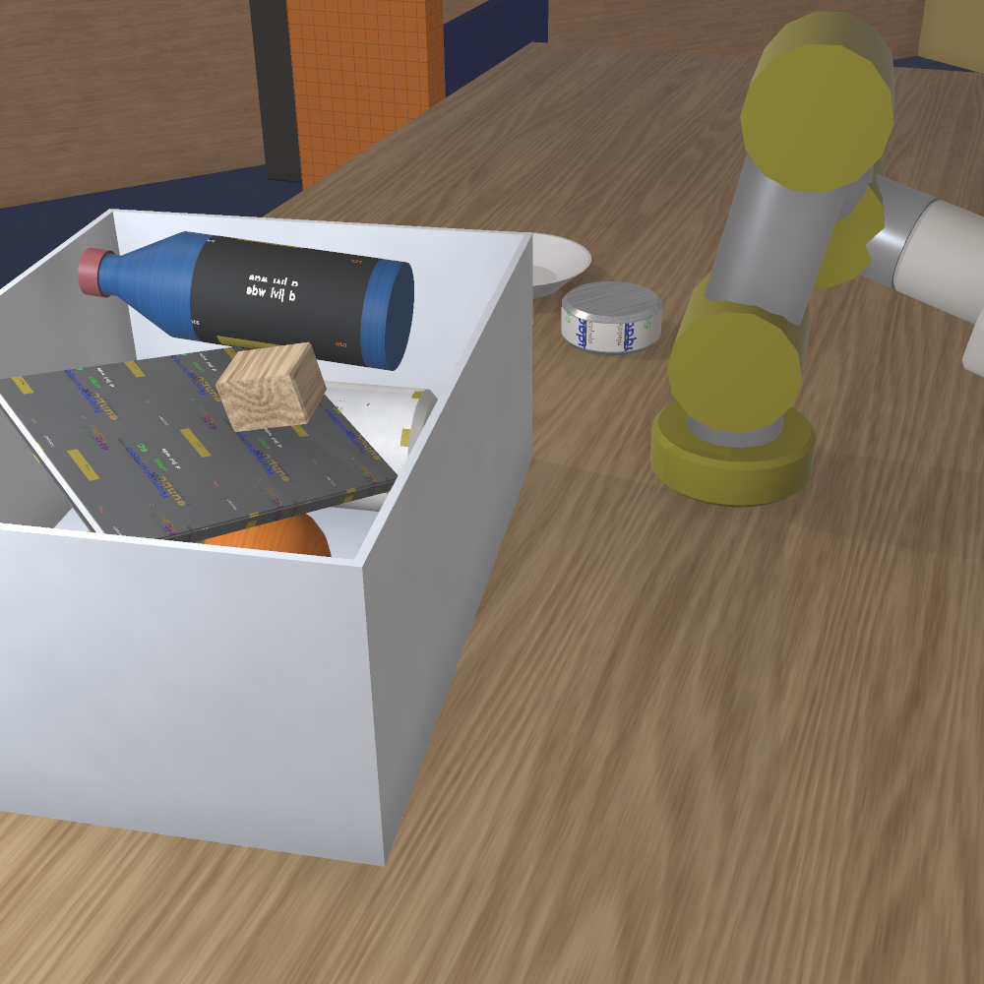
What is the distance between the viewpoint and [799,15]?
426.5 centimetres

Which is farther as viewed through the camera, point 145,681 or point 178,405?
point 178,405

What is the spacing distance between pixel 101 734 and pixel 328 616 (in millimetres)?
143

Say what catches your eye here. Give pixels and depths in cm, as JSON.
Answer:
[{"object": "can", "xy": [611, 318], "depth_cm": 109.8}, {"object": "block", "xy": [272, 387], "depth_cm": 75.0}]

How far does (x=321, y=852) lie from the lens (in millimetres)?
635

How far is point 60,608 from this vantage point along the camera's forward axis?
58.9 cm

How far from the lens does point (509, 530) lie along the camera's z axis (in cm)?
88.4

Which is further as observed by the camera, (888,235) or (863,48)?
(888,235)

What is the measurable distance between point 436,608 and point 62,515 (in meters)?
0.34

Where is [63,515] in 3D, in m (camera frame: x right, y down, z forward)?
(-0.288, 0.016, 0.900)

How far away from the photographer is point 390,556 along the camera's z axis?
587mm

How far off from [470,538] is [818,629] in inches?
8.34

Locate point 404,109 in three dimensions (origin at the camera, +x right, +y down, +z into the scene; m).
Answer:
(-0.157, -0.690, 2.416)

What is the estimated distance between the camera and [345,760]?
1.971ft

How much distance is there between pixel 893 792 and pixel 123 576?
38.9 cm

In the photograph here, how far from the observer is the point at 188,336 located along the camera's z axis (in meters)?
0.83

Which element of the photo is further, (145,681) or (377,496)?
(377,496)

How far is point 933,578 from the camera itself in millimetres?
830
